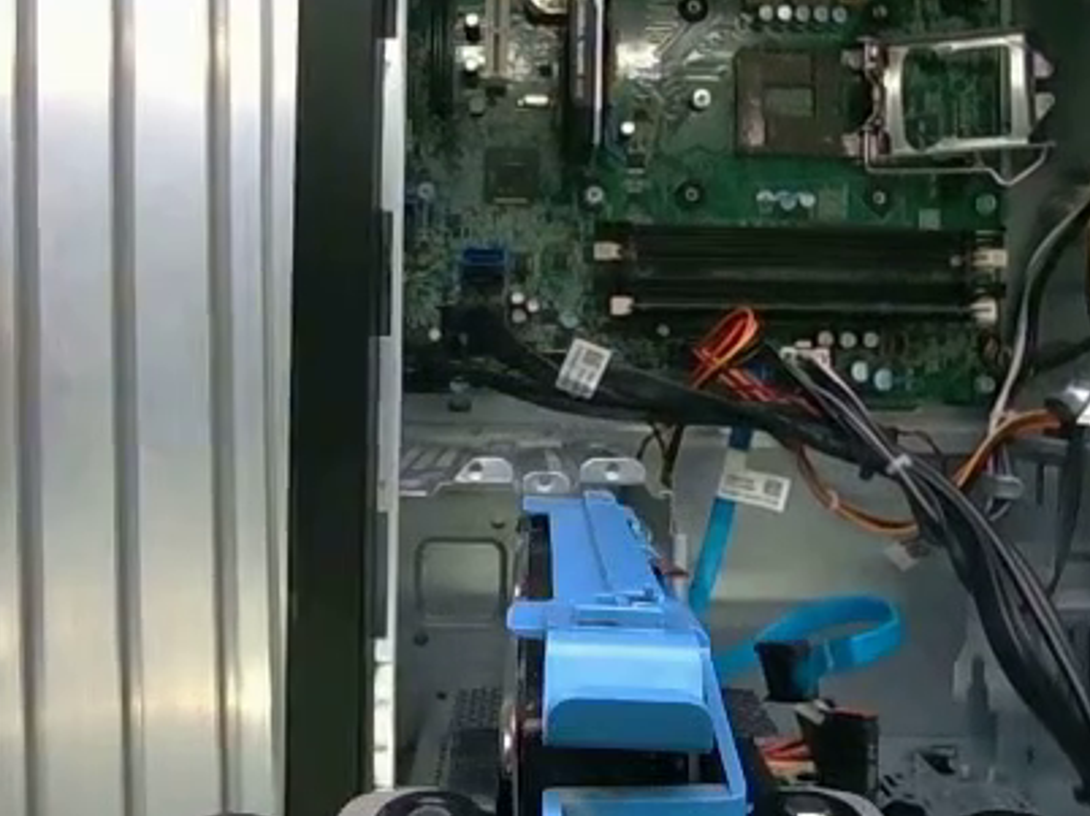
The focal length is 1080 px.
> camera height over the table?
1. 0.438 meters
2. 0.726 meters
1.
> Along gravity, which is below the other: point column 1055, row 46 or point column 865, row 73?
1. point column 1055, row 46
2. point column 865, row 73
2.
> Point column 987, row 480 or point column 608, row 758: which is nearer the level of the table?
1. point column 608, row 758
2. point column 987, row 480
2.
